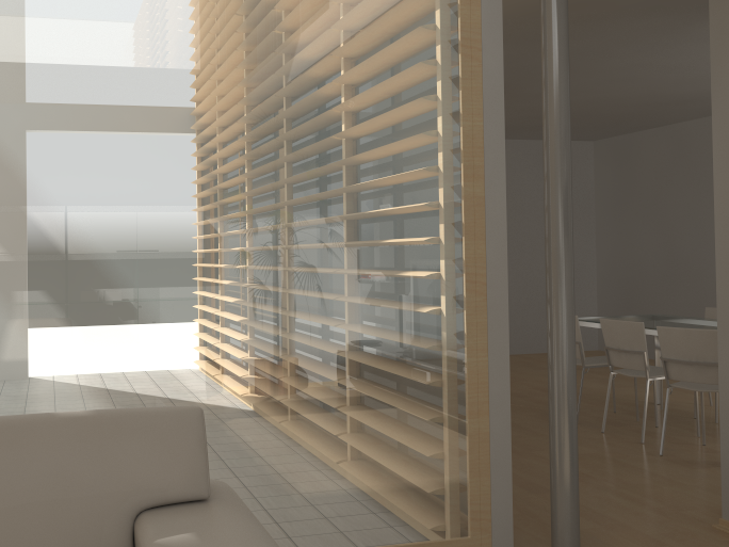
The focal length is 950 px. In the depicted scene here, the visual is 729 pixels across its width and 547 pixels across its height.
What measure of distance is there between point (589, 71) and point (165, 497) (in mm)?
5738

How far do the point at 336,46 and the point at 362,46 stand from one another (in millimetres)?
115

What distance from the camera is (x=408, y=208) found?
3.93 meters

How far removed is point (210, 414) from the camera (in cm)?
368

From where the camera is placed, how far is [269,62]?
12.2 feet

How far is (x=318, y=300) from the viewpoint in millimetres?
3812

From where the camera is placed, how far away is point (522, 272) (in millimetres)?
11992

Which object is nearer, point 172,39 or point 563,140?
point 172,39

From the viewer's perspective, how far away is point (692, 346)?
5.87 meters

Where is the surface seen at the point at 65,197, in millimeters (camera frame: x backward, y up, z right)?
(-3490, 283, -1119)

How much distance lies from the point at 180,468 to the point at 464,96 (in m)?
2.04

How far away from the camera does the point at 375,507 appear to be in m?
3.91

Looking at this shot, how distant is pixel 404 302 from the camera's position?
155 inches

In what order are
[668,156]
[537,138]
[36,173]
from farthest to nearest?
[537,138], [668,156], [36,173]

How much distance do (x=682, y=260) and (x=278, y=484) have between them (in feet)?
26.2

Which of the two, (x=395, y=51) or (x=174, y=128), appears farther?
(x=395, y=51)

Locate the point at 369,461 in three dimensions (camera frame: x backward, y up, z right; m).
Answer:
(-3.89, -0.76, 0.02)

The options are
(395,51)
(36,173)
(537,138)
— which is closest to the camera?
(36,173)

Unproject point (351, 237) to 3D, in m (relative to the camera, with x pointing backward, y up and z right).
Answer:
(-3.85, 0.15, -0.05)

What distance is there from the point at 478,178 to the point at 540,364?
23.7 ft

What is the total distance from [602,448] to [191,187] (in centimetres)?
376

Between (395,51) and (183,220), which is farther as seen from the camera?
(395,51)

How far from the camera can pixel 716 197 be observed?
14.6 feet
